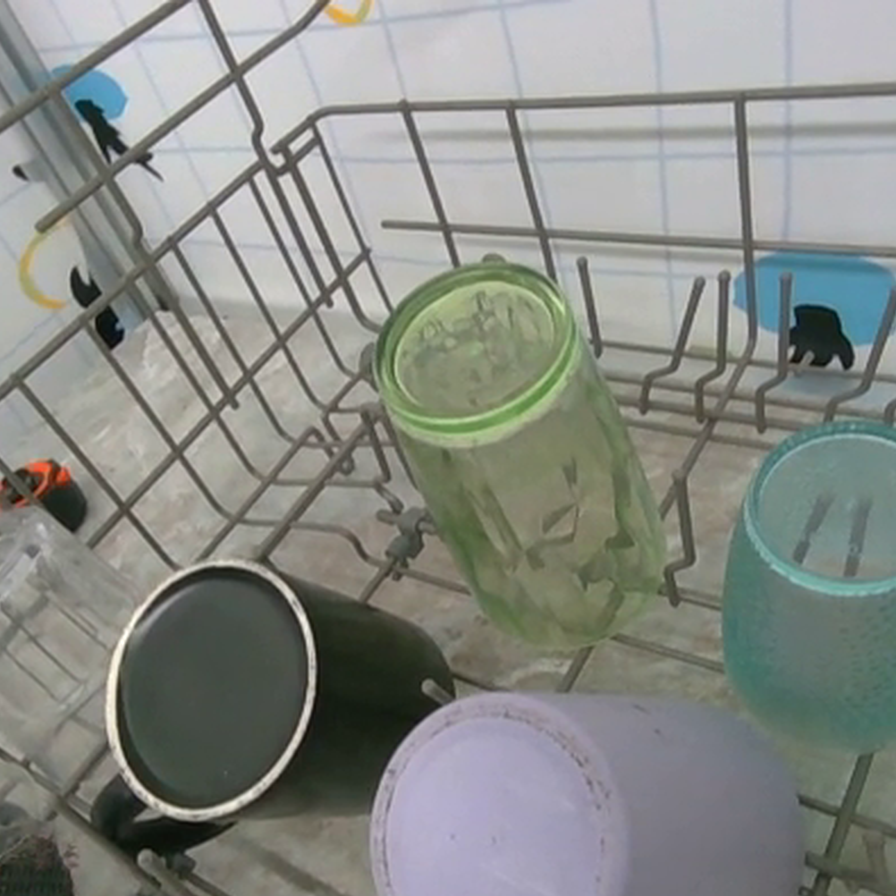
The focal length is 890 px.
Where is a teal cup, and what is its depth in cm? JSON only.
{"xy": [849, 579], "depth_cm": 22.3}
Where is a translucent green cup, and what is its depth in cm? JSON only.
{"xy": [527, 454], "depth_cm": 24.8}
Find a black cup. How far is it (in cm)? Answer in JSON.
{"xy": [255, 692], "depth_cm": 26.3}
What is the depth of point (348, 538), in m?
0.460
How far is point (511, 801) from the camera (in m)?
0.180
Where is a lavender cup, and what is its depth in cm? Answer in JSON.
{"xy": [584, 840], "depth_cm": 17.3}
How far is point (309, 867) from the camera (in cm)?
36.0
